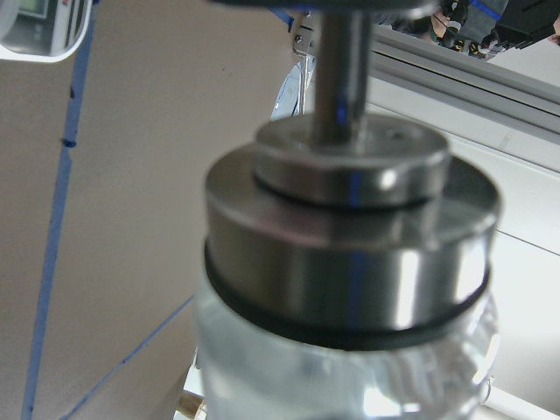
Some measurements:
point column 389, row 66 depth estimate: 0.518 metres.
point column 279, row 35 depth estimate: 0.496 metres.
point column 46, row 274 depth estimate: 0.258 metres.
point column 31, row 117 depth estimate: 0.200 metres.
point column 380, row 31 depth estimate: 0.510 metres.
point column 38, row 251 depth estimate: 0.243 metres.
